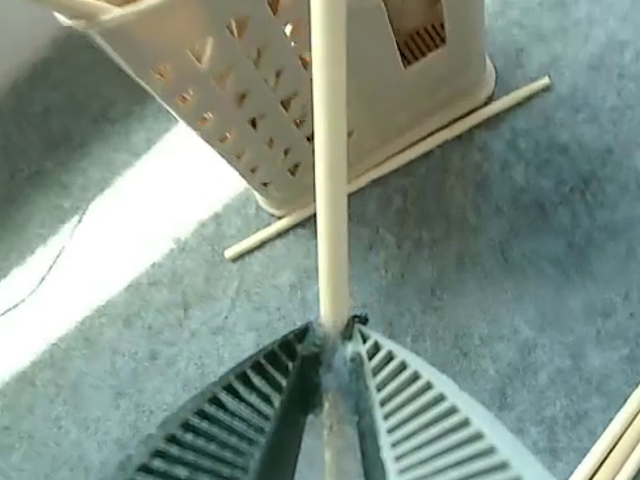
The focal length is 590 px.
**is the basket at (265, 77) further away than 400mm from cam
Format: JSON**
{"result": false}

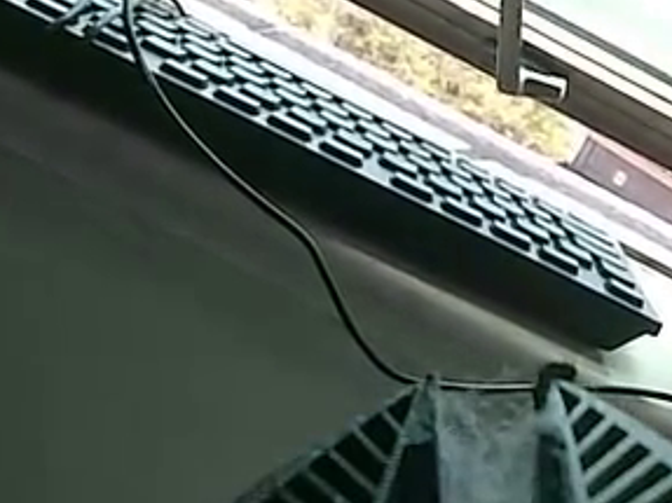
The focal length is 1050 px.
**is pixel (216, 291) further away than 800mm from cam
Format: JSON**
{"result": false}

